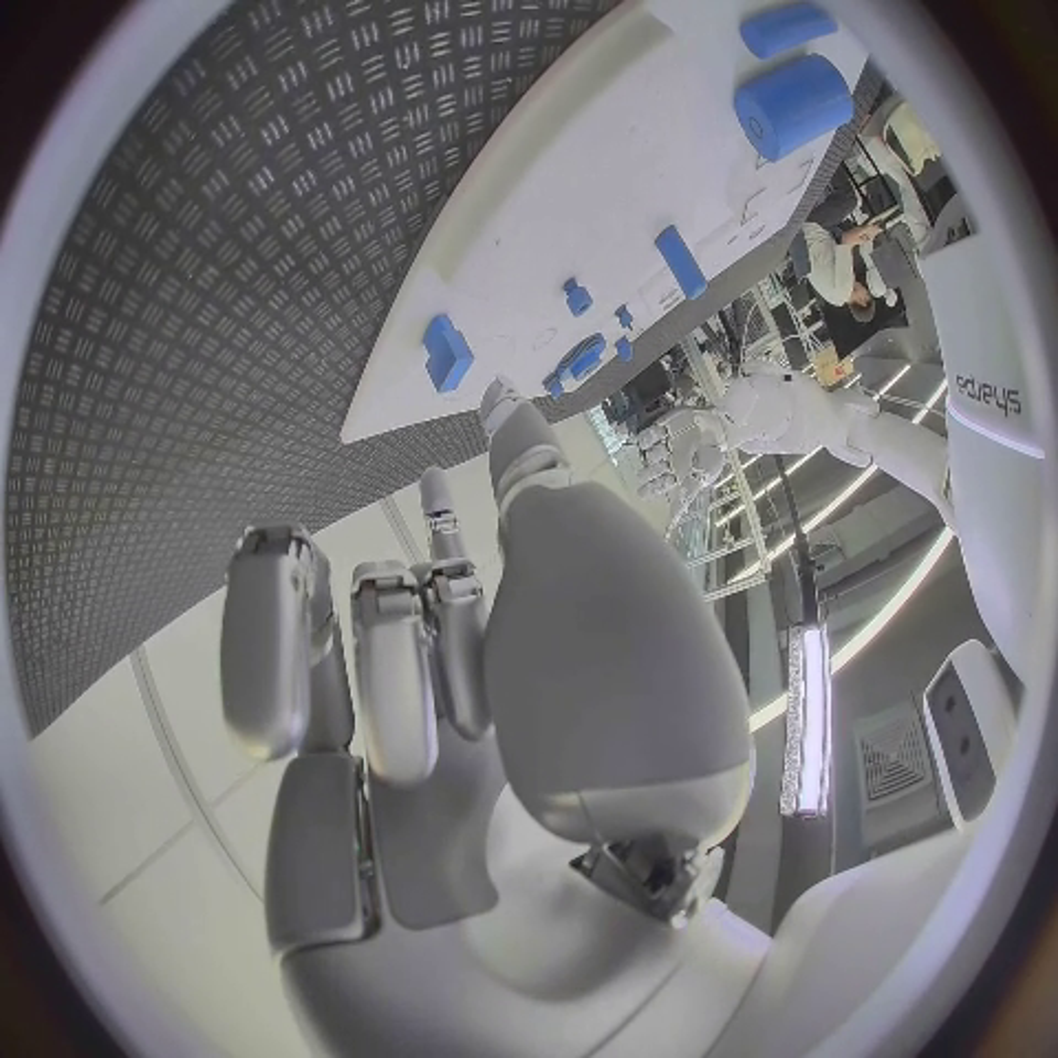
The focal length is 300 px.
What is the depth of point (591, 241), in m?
0.121
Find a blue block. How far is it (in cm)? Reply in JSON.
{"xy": [450, 358], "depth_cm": 12.6}
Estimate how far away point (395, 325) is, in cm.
11.8
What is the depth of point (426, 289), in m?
0.109
